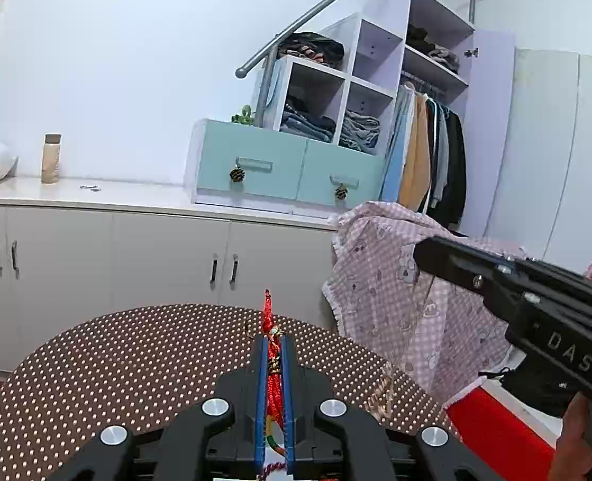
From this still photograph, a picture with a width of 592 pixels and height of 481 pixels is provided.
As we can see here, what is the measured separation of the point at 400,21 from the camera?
1172mm

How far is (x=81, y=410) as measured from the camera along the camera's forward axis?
25.0 cm

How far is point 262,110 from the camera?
110.4cm

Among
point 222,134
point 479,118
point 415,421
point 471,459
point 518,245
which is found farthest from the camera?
point 479,118

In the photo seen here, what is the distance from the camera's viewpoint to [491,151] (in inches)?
51.84

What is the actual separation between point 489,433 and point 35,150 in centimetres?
210.6

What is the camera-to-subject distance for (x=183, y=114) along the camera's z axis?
49.60 inches

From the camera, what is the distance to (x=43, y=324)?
83.3 cm

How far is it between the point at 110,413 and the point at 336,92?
1.252 metres

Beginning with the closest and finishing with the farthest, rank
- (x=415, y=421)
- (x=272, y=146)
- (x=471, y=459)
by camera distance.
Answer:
(x=471, y=459) < (x=415, y=421) < (x=272, y=146)

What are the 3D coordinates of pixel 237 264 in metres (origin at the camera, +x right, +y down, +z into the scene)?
(-0.193, 0.079, 1.069)

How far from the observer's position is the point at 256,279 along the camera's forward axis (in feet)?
3.652

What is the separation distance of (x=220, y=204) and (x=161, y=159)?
428 millimetres

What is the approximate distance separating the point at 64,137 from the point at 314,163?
104.5 cm

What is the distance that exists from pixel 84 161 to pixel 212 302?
820 mm

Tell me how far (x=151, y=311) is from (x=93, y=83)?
45.07 inches

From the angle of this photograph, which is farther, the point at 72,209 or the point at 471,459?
the point at 72,209

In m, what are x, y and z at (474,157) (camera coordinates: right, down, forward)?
(0.868, -0.410, 1.386)

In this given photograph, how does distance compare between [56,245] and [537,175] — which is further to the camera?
[537,175]

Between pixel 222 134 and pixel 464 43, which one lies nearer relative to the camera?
pixel 222 134

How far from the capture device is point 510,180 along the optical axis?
50.50 inches

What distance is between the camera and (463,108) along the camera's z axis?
4.687 feet

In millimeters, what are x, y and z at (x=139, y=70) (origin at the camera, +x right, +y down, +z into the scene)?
(-635, -725, 1124)
